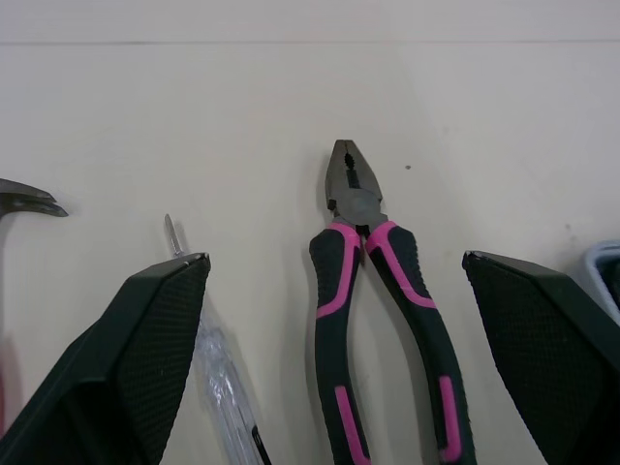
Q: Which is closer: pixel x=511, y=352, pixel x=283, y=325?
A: Pixel x=511, y=352 is nearer.
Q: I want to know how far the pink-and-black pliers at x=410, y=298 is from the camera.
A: Depth: 0.160 m.
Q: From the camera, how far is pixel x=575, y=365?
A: Around 0.062 m.
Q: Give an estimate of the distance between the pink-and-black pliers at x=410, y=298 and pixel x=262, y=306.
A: Best guess: 0.065 m.
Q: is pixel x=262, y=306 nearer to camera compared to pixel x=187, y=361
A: Nope
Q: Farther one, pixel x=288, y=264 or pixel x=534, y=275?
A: Pixel x=288, y=264, by depth.
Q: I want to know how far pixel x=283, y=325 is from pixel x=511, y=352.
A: The distance is about 0.102 m.
